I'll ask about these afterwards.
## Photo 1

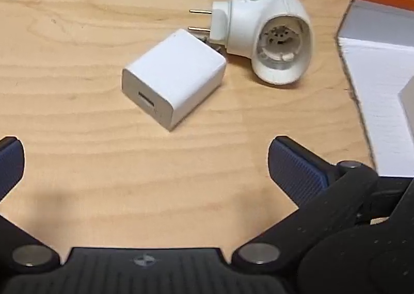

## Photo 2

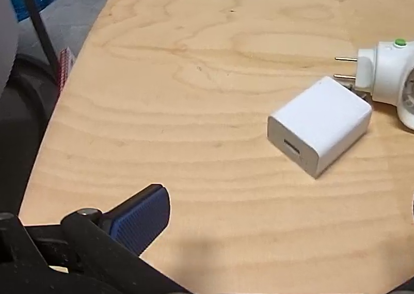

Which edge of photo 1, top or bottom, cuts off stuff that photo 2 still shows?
top

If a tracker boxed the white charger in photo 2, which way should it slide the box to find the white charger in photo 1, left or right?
left

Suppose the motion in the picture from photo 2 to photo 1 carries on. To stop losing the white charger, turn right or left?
left

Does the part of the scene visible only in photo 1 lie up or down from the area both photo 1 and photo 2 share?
down

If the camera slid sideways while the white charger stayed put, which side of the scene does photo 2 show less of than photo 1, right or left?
right

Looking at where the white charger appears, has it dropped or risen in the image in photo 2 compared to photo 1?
dropped

